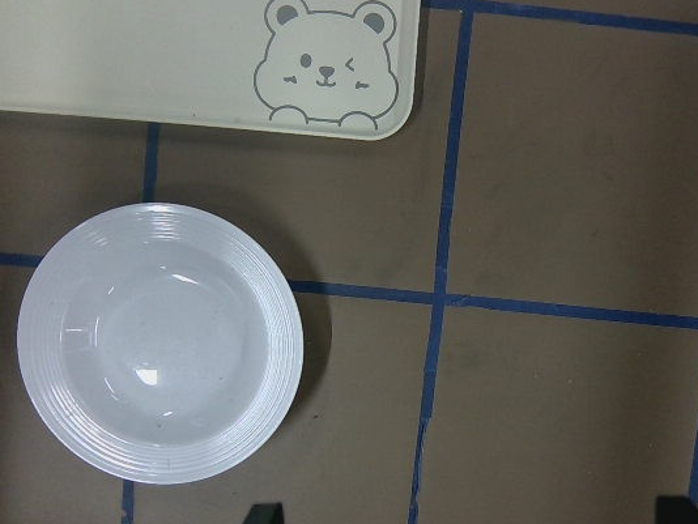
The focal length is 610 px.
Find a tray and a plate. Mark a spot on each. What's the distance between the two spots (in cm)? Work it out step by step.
Tray: pixel (311, 58), depth ≈ 48.9 cm
Plate: pixel (161, 327), depth ≈ 50.3 cm
Difference in the image plane ≈ 25.2 cm
Depth difference = 50.3 − 48.9 = 1.4 cm
Straight-line distance = √(difference in the image plane² + depth difference²) = √(25.2² + 1.4²) = 25.2 cm
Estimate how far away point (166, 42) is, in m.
0.486
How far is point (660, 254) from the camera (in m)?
0.511
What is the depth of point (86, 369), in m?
0.494
